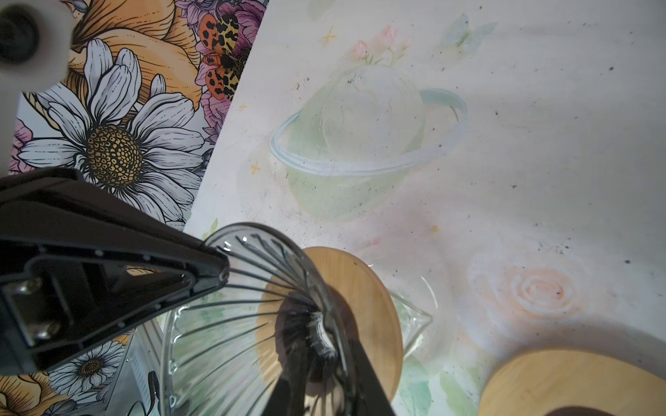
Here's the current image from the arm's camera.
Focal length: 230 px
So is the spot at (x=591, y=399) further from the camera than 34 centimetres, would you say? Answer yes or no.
no
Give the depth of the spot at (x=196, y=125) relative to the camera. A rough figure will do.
50 centimetres
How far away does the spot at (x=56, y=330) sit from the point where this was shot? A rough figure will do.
10 centimetres
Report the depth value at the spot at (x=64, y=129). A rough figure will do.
37 centimetres
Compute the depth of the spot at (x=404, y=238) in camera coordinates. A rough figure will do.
24 centimetres
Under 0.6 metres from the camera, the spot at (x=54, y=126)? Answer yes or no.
yes
